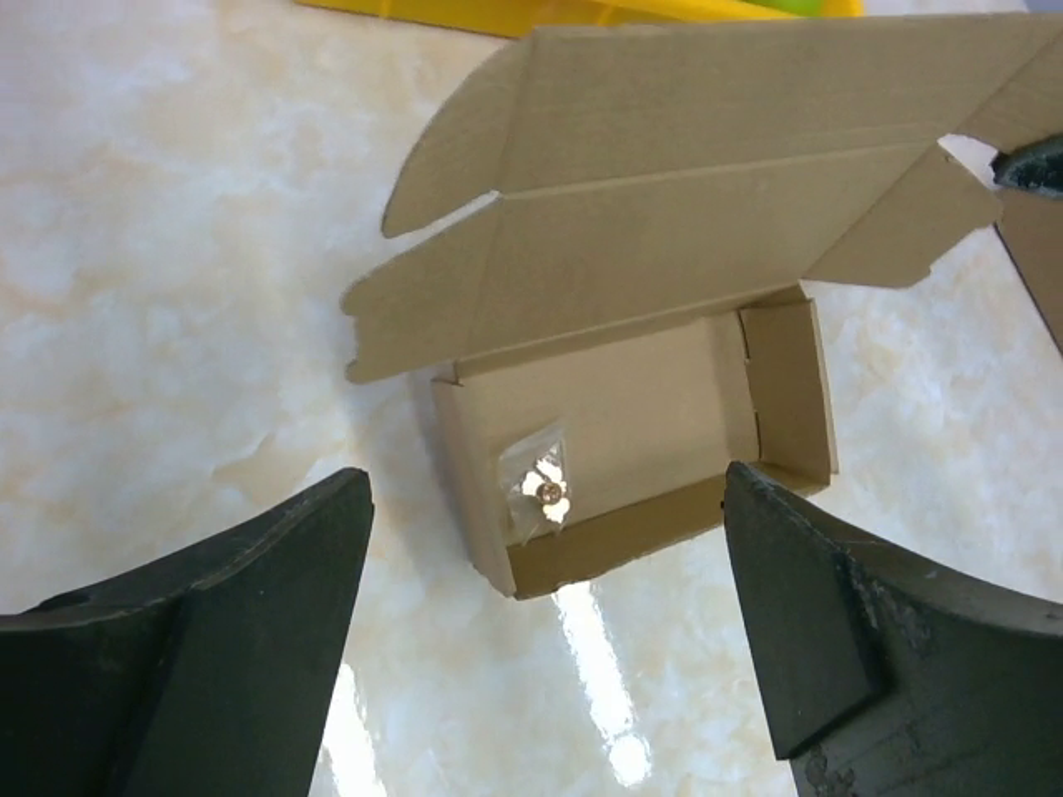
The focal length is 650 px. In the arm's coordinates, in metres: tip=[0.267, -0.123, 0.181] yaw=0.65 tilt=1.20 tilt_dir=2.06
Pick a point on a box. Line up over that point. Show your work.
Box: at (666, 175)
Going straight down, the gripper lands at: (415, 540)
Gap right in the picture ≈ 0.038 m
Gap up in the picture ≈ 0.093 m
Picture right, in the arm's axes = (cos(yaw), sin(yaw)) = (cos(0.65), sin(0.65)) = (0.796, 0.605)
Picture up, in the arm's axes = (-sin(yaw), cos(yaw)) = (-0.605, 0.796)
Move = gap right × picture right + gap up × picture up = 0.038 × (0.796, 0.605) + 0.093 × (-0.605, 0.796) = (-0.026, 0.097) m
New position = tip + move = (0.267, -0.123) + (-0.026, 0.097) = (0.241, -0.026) m
Length of the move = √((-0.026)² + 0.097²) = 0.100 m
Already lined up (within 0.02 m)? 0.100 ≥ 0.02, so no
